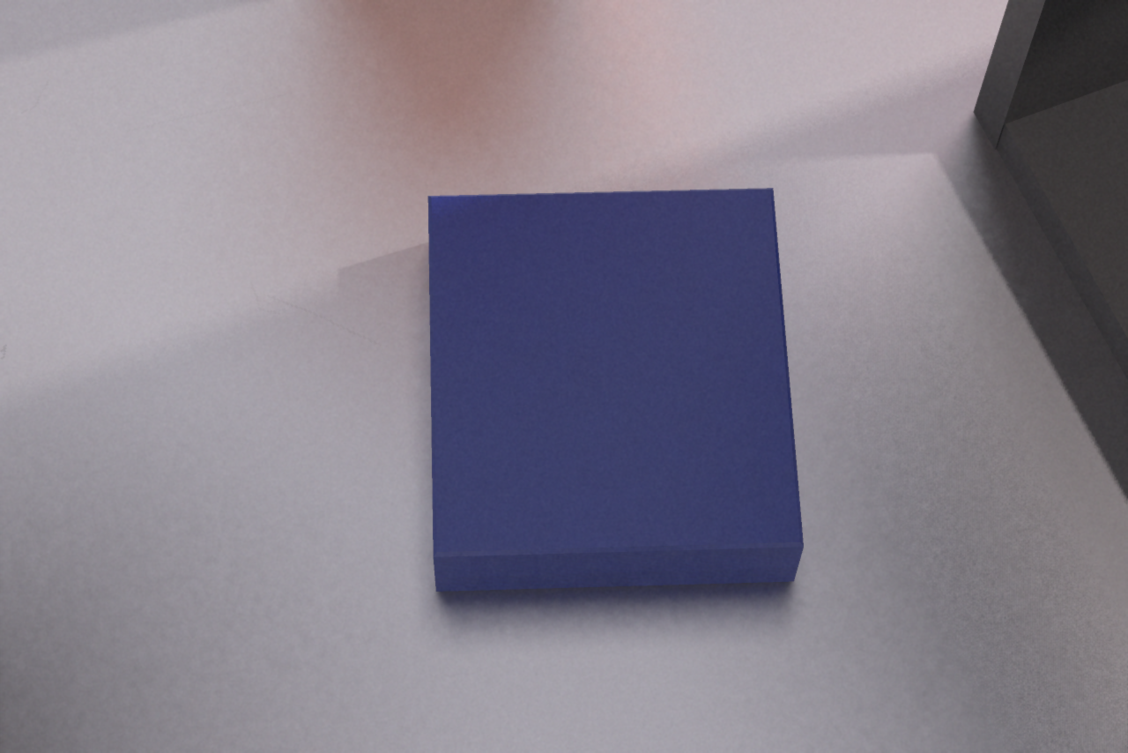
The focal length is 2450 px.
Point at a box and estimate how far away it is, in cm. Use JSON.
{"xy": [610, 391], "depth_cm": 53.6}
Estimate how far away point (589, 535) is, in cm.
52.1
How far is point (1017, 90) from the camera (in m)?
0.567
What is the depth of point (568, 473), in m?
0.527
